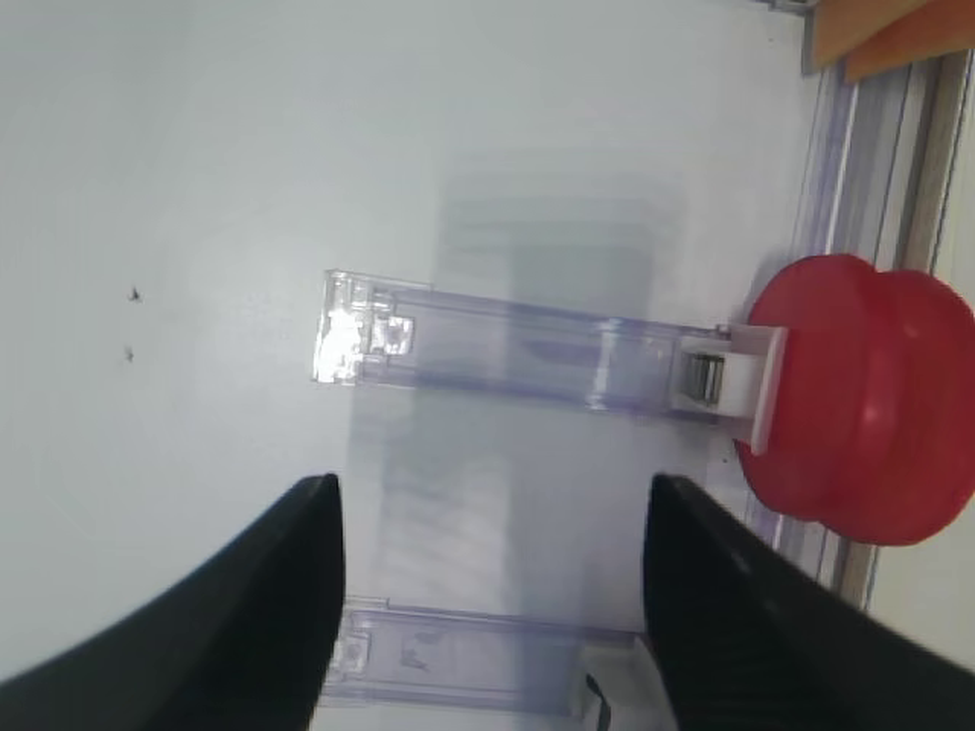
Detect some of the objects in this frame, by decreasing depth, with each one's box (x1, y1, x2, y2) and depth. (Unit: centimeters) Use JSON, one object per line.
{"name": "clear plastic shelf divider", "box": [323, 599, 635, 716], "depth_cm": 26.9}
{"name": "clear plastic shelf divider", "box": [314, 271, 728, 419], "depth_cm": 26.0}
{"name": "red plastic object", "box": [737, 256, 975, 545], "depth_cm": 19.3}

